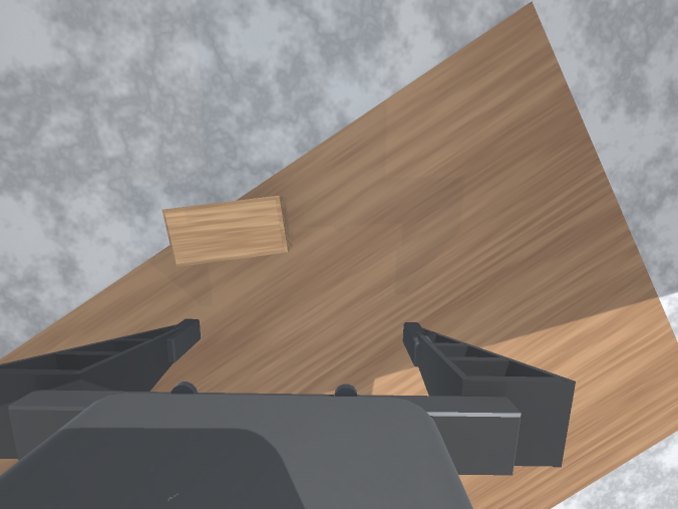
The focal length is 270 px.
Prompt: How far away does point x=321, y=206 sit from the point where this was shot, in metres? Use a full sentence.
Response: Point x=321, y=206 is at a depth of 0.119 metres.

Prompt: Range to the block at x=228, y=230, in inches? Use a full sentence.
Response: The camera is separated from the block at x=228, y=230 by 3.9 inches.

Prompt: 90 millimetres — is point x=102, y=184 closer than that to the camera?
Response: no

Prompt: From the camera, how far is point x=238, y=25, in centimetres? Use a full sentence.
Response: In this image, the depth of point x=238, y=25 is roughly 10.7 centimetres.

